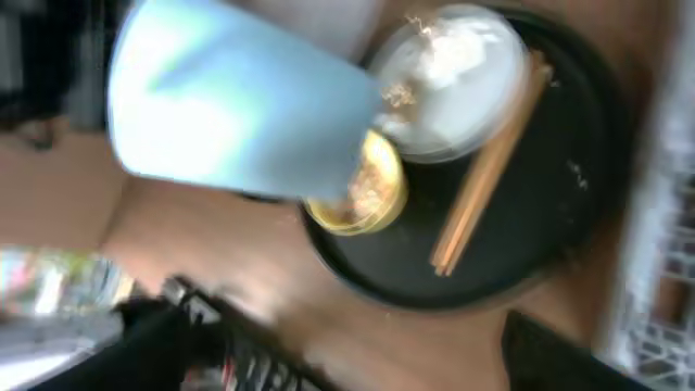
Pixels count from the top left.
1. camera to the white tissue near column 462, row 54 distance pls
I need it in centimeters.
Roughly 39.8 cm from the viewpoint.
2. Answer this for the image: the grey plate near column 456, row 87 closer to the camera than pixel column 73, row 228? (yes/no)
Yes
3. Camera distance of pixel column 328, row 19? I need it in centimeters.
Close to 48.5 cm.
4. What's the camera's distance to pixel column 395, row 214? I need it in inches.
Around 15.9 in.
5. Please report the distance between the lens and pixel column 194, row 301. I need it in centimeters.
Its depth is about 53.6 cm.
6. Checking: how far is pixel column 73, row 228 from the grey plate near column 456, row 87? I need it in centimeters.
Around 81.4 cm.
